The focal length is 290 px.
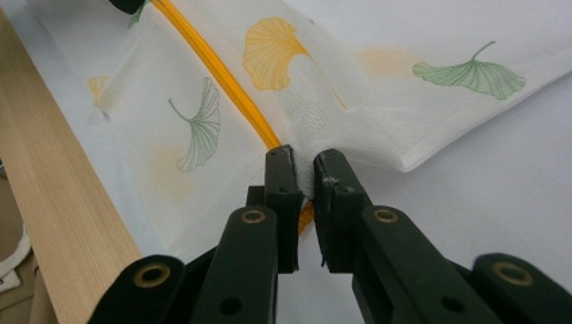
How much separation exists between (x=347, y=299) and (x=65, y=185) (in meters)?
0.225

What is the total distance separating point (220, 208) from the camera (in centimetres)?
16.7

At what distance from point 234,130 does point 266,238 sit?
0.102m

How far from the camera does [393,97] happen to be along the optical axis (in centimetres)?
18.3

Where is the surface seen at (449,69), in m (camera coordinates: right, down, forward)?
(0.104, -0.058, 0.184)

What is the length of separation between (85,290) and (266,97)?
0.591 ft

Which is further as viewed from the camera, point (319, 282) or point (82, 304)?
point (82, 304)

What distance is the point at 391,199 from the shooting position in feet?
0.531

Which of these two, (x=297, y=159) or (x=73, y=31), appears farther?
(x=73, y=31)

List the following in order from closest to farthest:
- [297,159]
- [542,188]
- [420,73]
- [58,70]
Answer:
[297,159] → [542,188] → [420,73] → [58,70]

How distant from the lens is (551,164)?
0.148 meters

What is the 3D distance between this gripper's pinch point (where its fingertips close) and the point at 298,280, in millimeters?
71

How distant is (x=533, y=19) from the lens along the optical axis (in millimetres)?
183

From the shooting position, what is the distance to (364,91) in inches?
7.34

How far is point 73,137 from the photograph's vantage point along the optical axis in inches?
9.58

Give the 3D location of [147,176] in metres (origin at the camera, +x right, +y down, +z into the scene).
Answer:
(-0.095, 0.010, 0.201)

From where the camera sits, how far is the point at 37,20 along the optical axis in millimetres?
318

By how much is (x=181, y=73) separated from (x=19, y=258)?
0.612 ft

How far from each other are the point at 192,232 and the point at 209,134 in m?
0.059

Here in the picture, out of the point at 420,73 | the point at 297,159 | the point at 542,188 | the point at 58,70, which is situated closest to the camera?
the point at 297,159

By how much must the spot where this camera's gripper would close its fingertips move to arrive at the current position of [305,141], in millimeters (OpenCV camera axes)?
(-1, -15, 6)

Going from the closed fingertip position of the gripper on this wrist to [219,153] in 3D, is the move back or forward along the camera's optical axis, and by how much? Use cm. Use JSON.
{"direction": "forward", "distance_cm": 5.8}

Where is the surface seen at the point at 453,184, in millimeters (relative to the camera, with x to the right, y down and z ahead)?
(90, 12, 156)

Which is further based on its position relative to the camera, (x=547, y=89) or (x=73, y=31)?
(x=73, y=31)

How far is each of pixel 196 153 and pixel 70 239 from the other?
0.393 feet

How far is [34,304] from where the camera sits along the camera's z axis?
20.1 centimetres

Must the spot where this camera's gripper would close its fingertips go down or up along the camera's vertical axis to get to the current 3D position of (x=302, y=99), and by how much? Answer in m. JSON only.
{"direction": "up", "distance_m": 0.033}
